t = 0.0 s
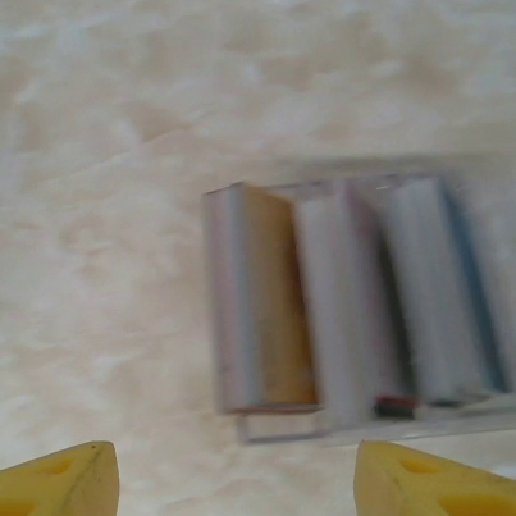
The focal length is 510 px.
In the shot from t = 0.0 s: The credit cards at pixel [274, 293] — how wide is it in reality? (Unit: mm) 37
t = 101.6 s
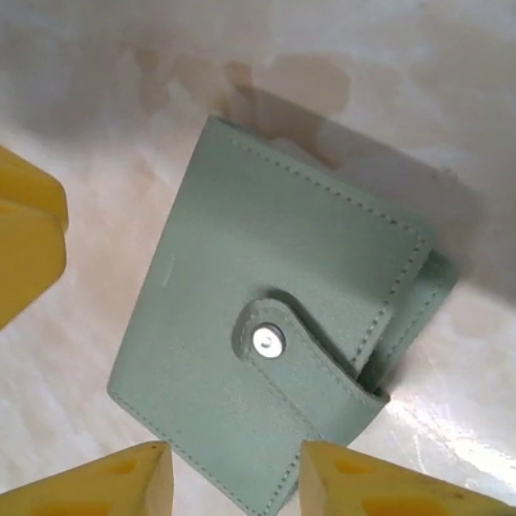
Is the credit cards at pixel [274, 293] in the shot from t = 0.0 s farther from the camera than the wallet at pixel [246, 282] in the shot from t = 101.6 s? yes
